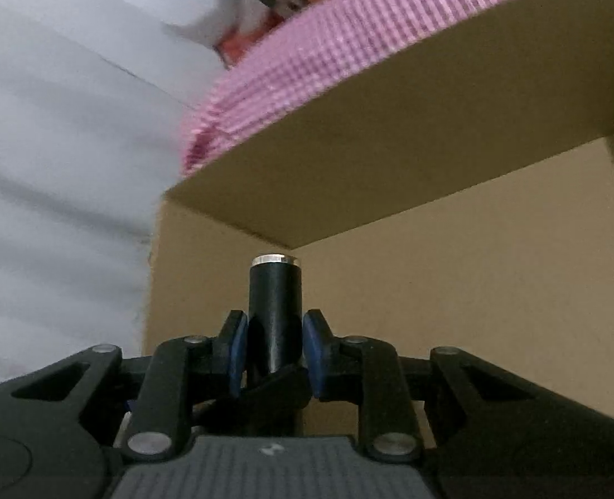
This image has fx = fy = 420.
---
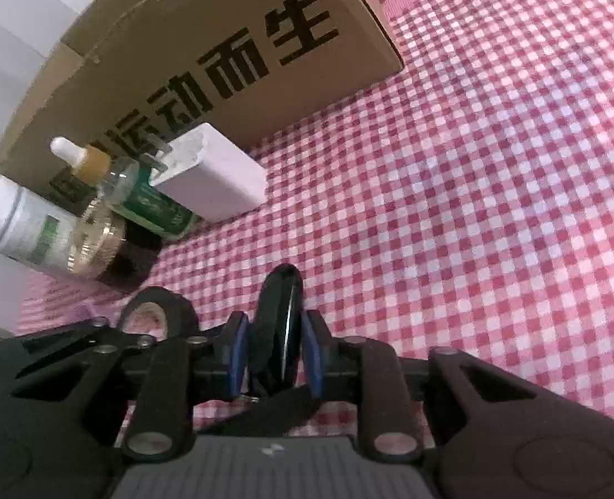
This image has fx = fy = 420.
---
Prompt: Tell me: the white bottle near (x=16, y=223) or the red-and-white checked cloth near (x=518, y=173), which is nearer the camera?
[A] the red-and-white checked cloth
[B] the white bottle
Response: [A] the red-and-white checked cloth

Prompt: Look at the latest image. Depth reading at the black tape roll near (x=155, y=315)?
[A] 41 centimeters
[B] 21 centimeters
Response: [B] 21 centimeters

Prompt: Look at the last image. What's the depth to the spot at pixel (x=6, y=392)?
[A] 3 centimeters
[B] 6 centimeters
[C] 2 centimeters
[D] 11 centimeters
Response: [B] 6 centimeters

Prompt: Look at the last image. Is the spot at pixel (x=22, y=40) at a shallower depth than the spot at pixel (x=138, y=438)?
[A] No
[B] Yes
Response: [A] No

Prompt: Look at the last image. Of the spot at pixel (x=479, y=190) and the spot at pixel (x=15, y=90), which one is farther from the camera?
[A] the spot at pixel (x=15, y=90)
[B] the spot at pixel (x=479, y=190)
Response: [A] the spot at pixel (x=15, y=90)

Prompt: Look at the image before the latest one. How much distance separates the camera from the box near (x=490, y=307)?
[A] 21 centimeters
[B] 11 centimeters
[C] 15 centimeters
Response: [A] 21 centimeters

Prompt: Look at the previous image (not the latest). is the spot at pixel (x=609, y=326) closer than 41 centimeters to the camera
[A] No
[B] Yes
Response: [B] Yes

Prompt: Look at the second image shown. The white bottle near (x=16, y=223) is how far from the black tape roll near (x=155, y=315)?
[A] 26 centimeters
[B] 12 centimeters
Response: [B] 12 centimeters

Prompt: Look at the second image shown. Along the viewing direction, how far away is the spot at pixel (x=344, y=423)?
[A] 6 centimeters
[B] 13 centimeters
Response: [B] 13 centimeters

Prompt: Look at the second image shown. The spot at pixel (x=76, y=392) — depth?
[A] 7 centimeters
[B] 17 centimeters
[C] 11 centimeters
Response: [A] 7 centimeters

